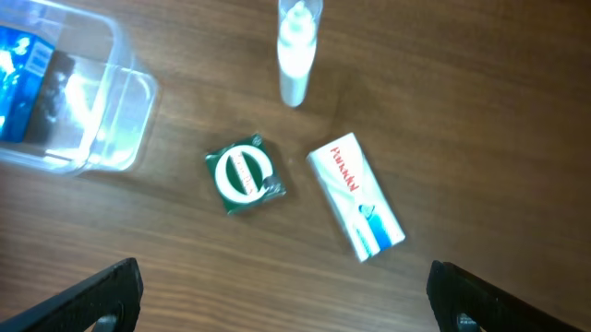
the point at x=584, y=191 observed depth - 33.9 cm.
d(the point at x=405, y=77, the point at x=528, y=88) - 14.8 cm.
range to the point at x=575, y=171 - 34.1 cm.
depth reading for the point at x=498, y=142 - 34.1 cm.
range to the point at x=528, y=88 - 35.0 cm.
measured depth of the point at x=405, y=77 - 34.5 cm.
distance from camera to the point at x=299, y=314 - 31.2 cm.
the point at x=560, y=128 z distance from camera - 34.6 cm.
